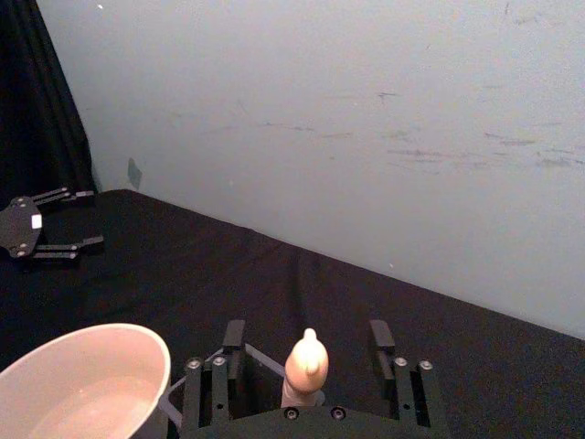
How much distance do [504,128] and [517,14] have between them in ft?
0.297

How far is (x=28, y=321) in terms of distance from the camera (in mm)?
428

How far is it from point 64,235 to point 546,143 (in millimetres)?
743

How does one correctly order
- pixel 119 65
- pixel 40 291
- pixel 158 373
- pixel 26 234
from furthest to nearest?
pixel 119 65, pixel 40 291, pixel 26 234, pixel 158 373

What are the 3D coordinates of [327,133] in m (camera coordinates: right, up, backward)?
(0.046, 0.106, -0.444)

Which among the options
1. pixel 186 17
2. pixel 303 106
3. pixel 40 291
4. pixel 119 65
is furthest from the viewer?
pixel 119 65

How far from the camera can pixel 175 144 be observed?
666 mm

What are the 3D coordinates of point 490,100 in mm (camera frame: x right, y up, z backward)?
(179, 107, -320)

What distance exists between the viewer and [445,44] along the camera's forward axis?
325 mm

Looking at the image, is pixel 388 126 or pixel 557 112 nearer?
pixel 557 112

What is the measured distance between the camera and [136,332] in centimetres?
29.1

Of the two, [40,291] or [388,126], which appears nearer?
[388,126]

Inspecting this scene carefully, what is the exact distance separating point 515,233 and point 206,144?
0.466 m

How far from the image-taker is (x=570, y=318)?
13.68 inches

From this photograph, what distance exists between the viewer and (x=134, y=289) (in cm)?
47.5

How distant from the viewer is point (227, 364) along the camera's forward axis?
0.445ft

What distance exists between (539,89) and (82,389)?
452mm

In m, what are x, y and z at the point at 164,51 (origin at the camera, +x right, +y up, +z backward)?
(-0.204, 0.274, -0.581)

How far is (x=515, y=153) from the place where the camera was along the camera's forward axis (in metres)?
0.323

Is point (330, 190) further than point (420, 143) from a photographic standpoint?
Yes

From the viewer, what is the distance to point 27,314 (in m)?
0.441

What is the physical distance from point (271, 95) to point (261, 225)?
0.211 meters

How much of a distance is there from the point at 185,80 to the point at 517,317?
0.562 m
